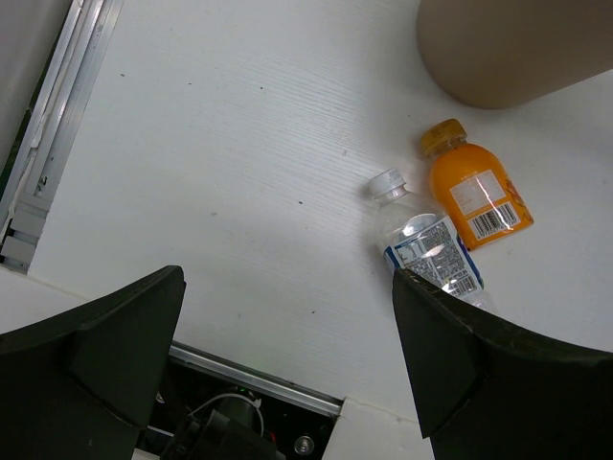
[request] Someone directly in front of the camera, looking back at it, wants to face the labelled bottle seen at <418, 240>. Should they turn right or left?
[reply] Left
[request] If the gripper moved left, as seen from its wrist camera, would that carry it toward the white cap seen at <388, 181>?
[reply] No
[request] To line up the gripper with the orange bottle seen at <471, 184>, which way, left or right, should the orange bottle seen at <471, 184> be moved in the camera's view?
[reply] Left
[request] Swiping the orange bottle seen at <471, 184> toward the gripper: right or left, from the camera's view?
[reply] Left
